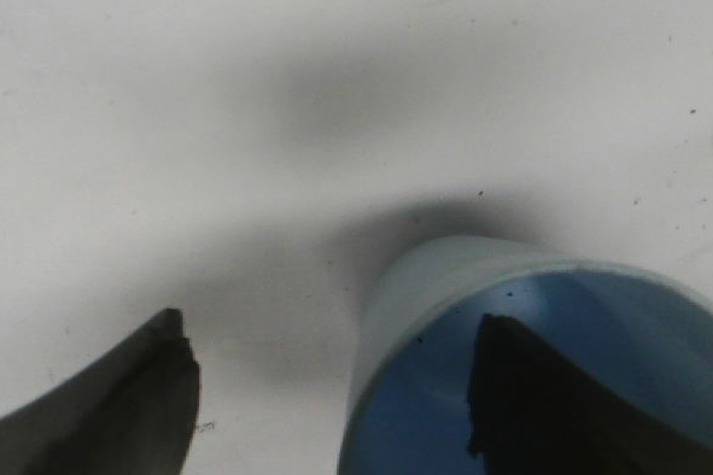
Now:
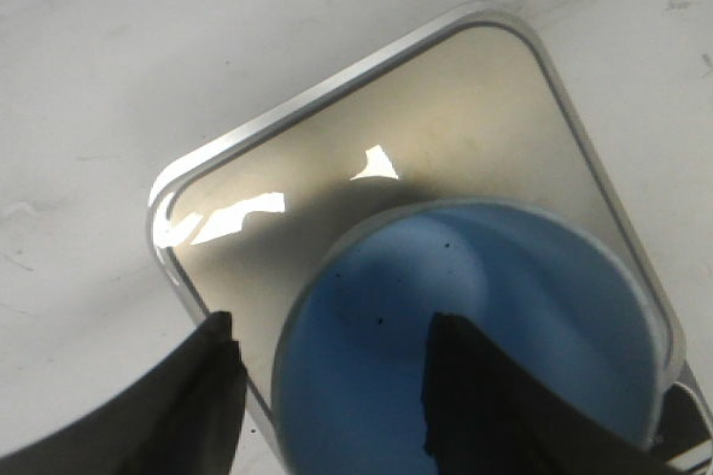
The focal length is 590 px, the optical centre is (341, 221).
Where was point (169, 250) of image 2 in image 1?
out of view
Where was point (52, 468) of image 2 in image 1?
on the gripper
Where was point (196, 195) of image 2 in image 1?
out of view
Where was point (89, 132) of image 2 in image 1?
out of view
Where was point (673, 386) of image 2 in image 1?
out of view
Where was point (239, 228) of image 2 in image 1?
out of view
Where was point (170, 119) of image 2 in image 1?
out of view
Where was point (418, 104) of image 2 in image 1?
out of view
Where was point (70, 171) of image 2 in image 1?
out of view
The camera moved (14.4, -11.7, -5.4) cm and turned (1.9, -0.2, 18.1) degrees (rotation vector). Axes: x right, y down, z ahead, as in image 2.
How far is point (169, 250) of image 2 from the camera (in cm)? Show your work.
Match in image 1: out of view, so can't triangulate
Estimated depth ≈ 18.9 cm
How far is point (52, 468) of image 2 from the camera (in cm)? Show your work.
Match in image 1: it moves with the camera, so can't triangulate
Estimated depth ≈ 6.8 cm
